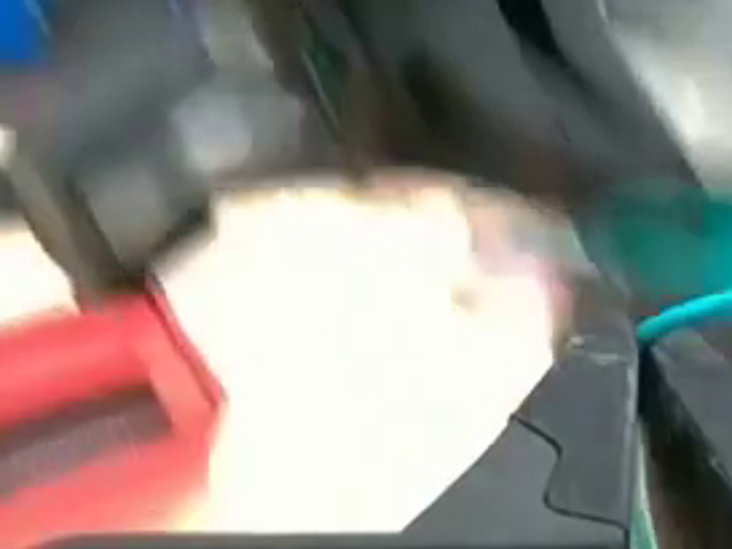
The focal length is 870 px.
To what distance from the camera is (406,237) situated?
0.615 m

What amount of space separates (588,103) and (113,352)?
1.159 feet

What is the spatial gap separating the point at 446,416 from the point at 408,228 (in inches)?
7.59

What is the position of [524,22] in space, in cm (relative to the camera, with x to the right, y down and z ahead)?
(3.3, -5.3, 17.9)

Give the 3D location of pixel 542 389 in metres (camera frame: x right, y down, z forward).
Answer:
(0.017, 0.011, 0.081)

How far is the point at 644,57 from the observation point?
323.0 cm

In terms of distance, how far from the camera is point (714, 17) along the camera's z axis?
3508 mm

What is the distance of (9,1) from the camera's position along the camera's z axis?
6.304 ft

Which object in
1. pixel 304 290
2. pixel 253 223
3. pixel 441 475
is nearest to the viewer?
pixel 441 475

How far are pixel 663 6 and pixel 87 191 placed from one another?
3.981 metres

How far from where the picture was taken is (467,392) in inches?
18.97

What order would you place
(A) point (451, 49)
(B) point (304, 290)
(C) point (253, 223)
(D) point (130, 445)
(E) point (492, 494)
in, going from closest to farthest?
(E) point (492, 494), (A) point (451, 49), (D) point (130, 445), (B) point (304, 290), (C) point (253, 223)

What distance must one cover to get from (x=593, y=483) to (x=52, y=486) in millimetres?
345

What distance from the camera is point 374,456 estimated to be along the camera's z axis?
1.457ft

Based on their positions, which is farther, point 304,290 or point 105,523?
point 304,290

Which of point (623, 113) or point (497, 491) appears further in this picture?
point (623, 113)

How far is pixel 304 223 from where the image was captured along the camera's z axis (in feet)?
2.070

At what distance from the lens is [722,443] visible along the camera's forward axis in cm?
6.8

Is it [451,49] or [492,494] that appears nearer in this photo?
[492,494]

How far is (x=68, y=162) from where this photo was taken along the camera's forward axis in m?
0.148

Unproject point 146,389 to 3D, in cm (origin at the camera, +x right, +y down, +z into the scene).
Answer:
(-10.7, 5.7, 47.7)

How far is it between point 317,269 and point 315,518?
20.3 centimetres

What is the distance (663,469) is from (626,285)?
97mm
